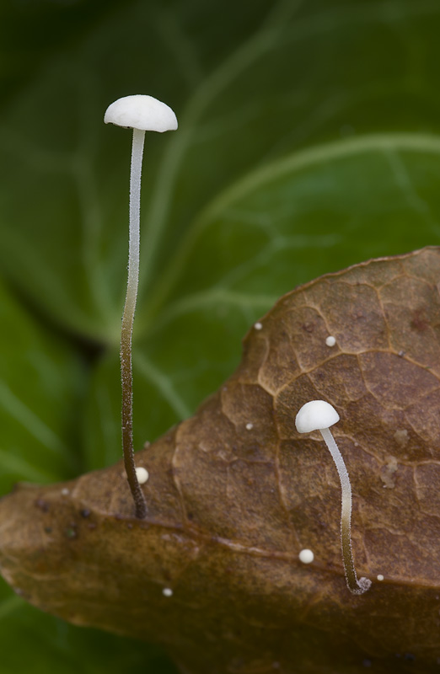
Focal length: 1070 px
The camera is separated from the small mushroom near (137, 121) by 7.4 centimeters.
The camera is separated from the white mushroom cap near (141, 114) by 7.4 centimeters.
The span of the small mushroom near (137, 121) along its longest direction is 3.0 centimeters.
